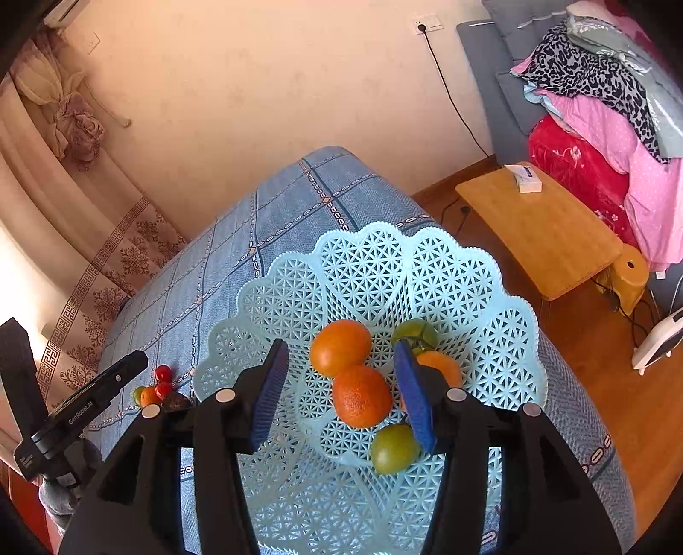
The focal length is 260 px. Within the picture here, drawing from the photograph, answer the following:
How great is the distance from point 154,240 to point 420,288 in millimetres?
1303

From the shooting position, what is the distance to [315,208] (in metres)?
0.353

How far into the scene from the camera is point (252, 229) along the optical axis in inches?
16.03

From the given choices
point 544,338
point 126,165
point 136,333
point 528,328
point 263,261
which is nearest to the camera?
point 528,328

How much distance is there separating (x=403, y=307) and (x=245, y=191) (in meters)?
1.139

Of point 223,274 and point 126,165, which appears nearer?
point 223,274

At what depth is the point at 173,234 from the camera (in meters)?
1.100

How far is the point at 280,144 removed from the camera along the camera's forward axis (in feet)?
3.359

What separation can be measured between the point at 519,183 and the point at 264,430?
3.304 ft

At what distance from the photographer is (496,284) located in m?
0.128

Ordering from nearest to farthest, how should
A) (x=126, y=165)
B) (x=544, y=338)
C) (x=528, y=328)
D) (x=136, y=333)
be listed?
1. (x=528, y=328)
2. (x=544, y=338)
3. (x=136, y=333)
4. (x=126, y=165)

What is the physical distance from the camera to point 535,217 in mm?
655

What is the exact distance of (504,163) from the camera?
3.857ft

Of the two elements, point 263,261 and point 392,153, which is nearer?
point 263,261

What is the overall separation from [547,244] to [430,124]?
2.779ft

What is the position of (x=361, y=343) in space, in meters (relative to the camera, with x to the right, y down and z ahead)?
(0.014, 0.040, 0.164)

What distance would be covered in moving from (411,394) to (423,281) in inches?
4.20

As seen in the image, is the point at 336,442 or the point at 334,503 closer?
the point at 334,503

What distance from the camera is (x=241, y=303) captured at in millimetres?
202

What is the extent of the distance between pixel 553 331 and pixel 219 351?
892 millimetres

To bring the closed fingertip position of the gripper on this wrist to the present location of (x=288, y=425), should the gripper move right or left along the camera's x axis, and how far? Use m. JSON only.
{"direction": "left", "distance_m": 0.038}

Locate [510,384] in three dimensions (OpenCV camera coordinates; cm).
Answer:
(8.7, 5.3, 10.4)

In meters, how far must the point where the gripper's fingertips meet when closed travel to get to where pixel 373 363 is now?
0.060

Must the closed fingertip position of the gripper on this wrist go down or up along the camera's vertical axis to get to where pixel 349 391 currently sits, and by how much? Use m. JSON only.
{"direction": "down", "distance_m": 0.024}

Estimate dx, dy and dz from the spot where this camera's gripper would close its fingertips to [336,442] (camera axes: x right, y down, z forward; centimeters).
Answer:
(-0.3, 7.2, 2.2)

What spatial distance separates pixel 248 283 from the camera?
205mm

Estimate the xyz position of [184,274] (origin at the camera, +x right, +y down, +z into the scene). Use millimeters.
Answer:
(-320, -13, 480)
